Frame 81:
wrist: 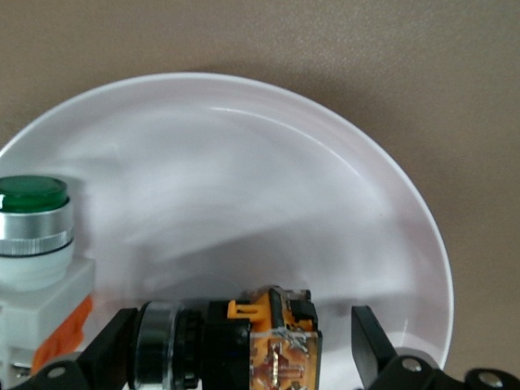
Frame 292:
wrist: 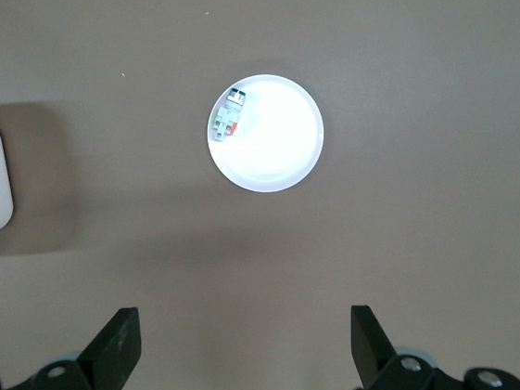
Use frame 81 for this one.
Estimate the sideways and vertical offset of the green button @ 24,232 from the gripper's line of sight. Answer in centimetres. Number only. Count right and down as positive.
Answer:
-6.8, -4.9
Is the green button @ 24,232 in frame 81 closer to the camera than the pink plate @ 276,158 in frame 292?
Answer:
yes
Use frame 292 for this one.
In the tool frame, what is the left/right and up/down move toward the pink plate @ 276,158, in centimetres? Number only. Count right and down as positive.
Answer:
2.7, -5.0
